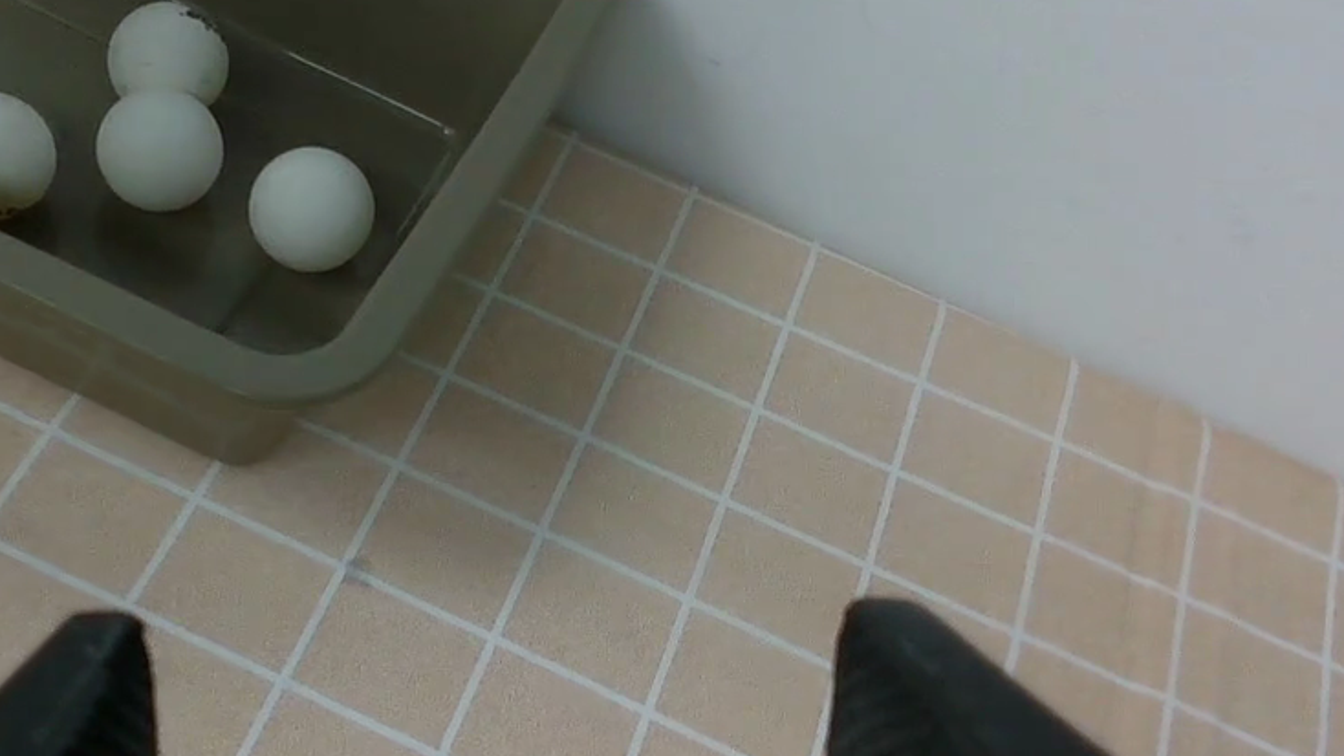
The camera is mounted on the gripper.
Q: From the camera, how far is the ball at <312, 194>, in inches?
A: 20.6 inches
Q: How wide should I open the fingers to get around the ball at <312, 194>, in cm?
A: 4.0 centimetres
